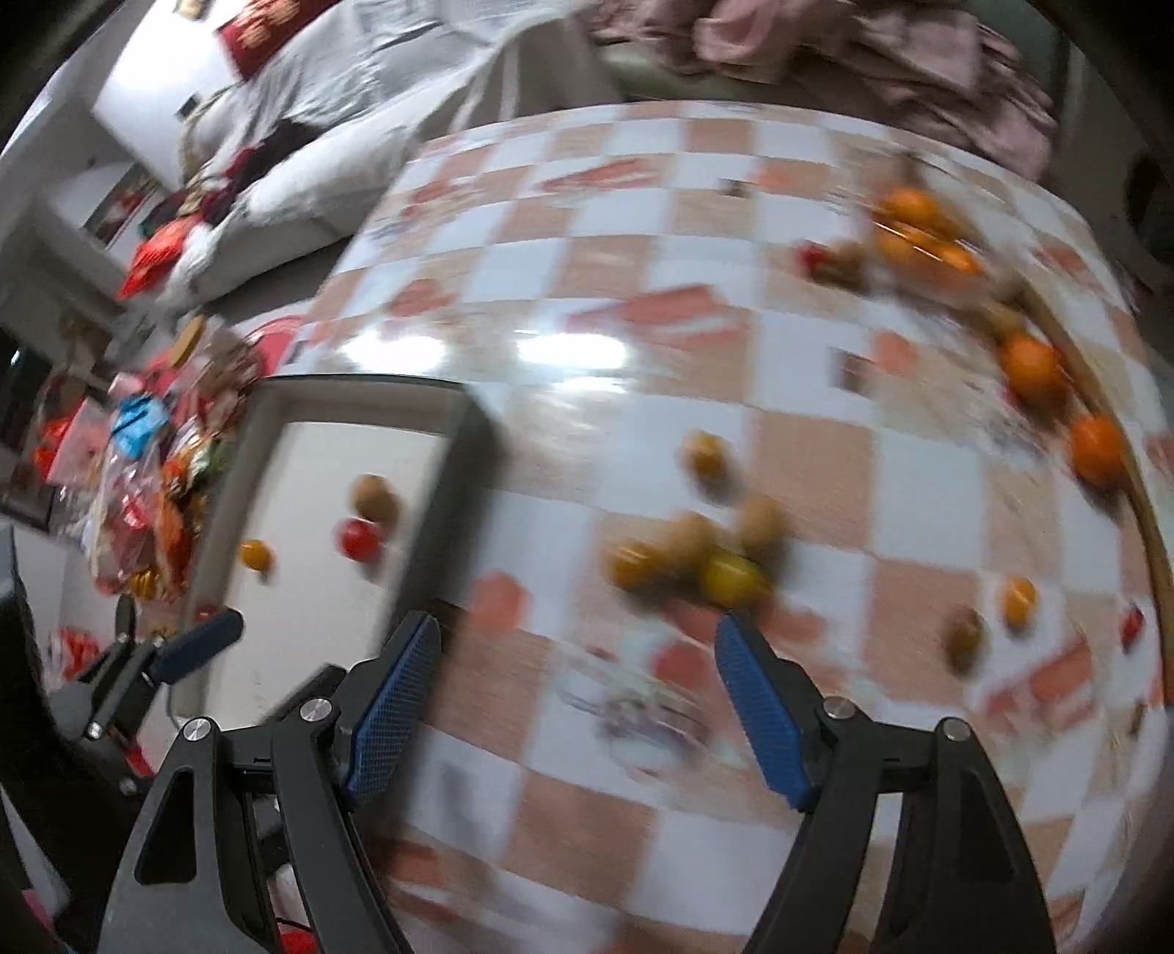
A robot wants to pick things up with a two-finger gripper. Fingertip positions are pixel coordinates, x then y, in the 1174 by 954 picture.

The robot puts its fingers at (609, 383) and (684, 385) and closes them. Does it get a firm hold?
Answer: No

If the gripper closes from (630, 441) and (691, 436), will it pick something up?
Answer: No

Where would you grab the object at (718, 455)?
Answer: [[663, 465], [747, 463]]

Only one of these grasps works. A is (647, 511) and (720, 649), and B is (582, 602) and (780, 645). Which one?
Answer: A

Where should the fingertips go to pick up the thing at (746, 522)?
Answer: [[621, 509], [791, 611]]

